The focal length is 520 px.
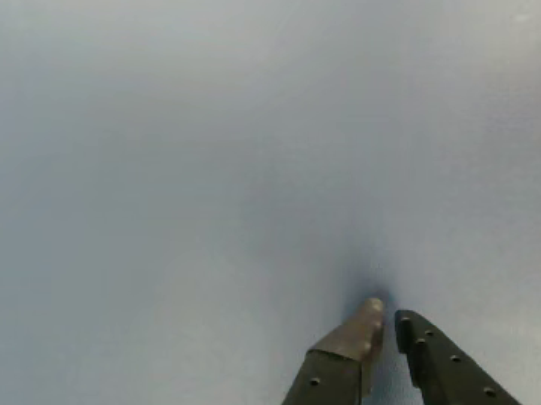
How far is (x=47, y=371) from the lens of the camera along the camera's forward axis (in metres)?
0.162

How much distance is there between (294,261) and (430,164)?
0.050m

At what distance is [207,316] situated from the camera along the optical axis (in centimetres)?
15.6

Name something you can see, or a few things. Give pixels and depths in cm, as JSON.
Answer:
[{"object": "grey desk", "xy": [160, 116], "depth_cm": 16.8}]

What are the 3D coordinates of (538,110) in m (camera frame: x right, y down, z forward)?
(0.080, -0.028, 0.148)

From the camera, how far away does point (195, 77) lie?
6.60 inches

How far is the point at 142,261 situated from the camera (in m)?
0.162

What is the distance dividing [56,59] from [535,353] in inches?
6.69

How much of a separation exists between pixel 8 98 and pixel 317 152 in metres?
0.099

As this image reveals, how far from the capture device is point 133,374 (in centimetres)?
15.8

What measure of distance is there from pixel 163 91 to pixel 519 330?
128 millimetres

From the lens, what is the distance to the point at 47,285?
0.166 metres

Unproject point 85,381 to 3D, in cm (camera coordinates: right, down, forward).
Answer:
(-5.3, 5.2, 16.0)

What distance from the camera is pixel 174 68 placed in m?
0.169

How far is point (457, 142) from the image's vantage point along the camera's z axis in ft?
0.496
